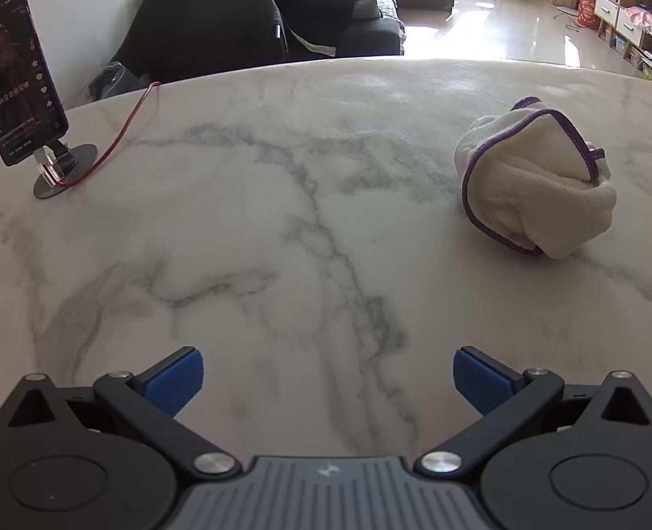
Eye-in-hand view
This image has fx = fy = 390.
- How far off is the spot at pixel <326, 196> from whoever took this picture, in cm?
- Around 24.8 cm.
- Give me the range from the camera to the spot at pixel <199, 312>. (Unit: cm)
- The depth is 20.4 cm.
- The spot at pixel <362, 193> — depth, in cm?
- I'd estimate 24.6 cm.
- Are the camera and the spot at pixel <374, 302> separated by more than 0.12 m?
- yes
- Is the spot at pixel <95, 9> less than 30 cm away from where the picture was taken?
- no
